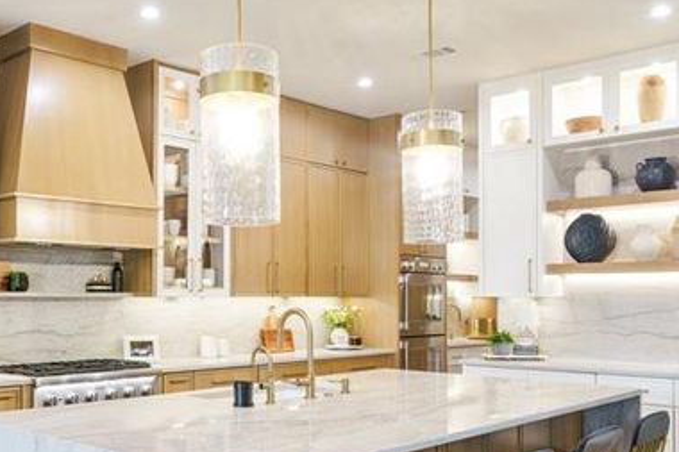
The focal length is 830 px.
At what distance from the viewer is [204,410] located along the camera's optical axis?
294cm

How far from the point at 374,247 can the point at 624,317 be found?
2099 millimetres

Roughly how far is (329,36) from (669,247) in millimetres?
2529

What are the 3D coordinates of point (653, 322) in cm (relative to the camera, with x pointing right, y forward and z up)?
(204, 569, -66)

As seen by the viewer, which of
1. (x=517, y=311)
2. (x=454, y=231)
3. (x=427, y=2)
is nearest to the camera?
(x=454, y=231)

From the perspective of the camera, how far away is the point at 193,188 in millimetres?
5624

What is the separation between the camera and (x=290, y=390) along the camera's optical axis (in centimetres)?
345

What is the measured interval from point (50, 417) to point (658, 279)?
4268 mm

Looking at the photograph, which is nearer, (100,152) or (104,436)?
(104,436)

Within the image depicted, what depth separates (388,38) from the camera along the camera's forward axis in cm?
511

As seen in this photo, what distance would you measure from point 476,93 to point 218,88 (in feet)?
13.4

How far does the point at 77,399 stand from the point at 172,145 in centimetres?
189

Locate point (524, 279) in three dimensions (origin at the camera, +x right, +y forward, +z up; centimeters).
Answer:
(126, 590, -39)

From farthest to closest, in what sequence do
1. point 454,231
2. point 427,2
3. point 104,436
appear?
1. point 427,2
2. point 454,231
3. point 104,436

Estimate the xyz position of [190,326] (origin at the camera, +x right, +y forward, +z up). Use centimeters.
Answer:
(-111, 601, -74)

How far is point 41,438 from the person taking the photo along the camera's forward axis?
2413mm

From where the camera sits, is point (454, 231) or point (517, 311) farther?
point (517, 311)

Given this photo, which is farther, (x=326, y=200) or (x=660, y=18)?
(x=326, y=200)

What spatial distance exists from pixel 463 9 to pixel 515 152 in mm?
1568

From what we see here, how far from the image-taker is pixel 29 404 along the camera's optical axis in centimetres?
424

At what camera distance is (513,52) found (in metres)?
5.48

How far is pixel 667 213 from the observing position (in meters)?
5.61

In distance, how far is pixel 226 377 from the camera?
5410 mm
